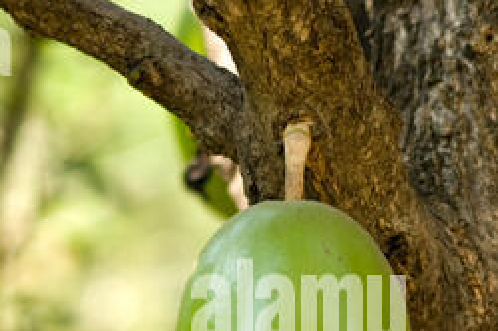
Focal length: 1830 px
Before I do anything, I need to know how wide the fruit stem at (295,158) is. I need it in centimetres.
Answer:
Approx. 1.0 cm
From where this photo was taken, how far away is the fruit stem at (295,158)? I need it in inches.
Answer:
Approx. 36.9 in
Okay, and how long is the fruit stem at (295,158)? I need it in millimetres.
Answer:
Approx. 41 mm
